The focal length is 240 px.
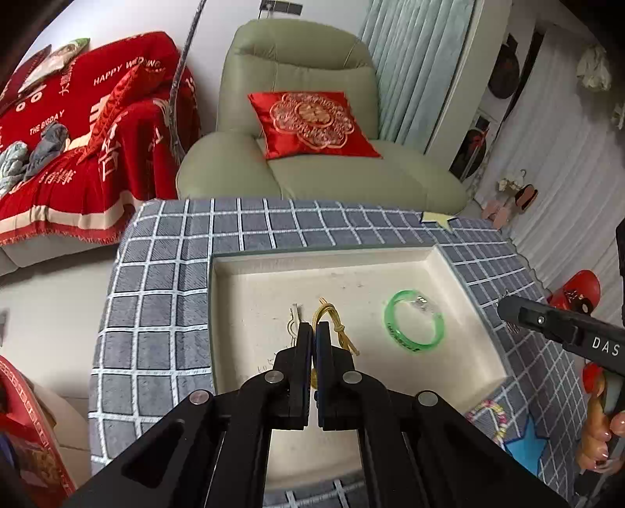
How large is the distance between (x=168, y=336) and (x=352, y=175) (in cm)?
63.3

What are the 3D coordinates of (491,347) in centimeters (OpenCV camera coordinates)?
(21.1, 9.6, 22.1)

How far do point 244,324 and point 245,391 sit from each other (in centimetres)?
15.2

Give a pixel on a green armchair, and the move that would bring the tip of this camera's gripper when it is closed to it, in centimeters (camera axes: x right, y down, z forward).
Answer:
(313, 129), offset (-0.6, -49.5, 58.3)

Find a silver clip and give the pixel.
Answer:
[293,318]

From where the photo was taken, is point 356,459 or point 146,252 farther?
point 146,252

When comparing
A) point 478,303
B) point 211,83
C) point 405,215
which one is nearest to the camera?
point 478,303

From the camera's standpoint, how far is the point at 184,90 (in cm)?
81.1

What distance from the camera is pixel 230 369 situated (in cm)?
18.2

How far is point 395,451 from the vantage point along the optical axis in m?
0.04

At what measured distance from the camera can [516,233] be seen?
1693 millimetres

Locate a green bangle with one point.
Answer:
(414,324)

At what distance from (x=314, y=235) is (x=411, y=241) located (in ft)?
0.52

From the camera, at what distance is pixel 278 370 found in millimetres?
87

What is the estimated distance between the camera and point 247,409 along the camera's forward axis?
0.199 ft

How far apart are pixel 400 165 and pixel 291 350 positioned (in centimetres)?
87.6

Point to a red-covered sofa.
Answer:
(78, 137)

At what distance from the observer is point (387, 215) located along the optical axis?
397 millimetres

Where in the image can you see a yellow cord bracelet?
(334, 316)

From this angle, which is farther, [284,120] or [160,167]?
[284,120]

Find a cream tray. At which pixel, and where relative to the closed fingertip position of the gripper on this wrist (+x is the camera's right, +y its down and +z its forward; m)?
(324,262), offset (0.011, -0.041, 0.141)

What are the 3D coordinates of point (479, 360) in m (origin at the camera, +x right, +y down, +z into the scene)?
(0.203, 0.115, 0.233)

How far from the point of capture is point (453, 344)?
245 mm
